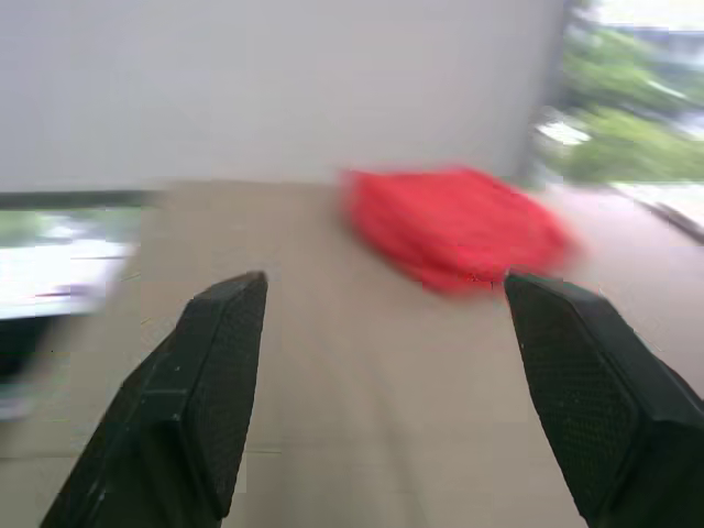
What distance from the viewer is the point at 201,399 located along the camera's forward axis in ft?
0.20

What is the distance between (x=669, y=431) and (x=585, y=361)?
0.01 meters

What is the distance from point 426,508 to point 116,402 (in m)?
0.23

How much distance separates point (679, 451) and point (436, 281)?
38.7 centimetres

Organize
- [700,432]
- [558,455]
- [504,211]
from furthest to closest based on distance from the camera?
1. [504,211]
2. [558,455]
3. [700,432]

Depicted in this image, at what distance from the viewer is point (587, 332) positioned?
0.07 meters

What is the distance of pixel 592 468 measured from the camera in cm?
6.7

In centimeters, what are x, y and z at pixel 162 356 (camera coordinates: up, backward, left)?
(-1.4, -6.5, 2.9)

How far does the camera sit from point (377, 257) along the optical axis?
0.49 metres

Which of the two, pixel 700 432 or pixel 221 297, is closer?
pixel 700 432

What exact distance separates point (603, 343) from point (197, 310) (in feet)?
0.22

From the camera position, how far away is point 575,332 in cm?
7.2

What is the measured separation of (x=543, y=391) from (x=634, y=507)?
0.96 inches

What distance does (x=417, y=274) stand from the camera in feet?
1.50

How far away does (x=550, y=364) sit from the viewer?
8.0 cm

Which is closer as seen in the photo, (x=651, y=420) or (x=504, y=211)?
(x=651, y=420)

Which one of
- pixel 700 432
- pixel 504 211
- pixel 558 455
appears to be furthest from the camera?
pixel 504 211

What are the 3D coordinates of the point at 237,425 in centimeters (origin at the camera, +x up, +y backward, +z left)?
(-2.8, -7.7, 2.0)

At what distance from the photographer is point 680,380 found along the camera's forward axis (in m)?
0.06

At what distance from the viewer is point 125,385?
6.3 cm

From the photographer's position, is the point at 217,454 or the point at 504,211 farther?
the point at 504,211

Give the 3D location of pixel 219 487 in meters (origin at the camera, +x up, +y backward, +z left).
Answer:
(-0.035, -0.067, 0.021)

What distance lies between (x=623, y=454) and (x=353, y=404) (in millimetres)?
257
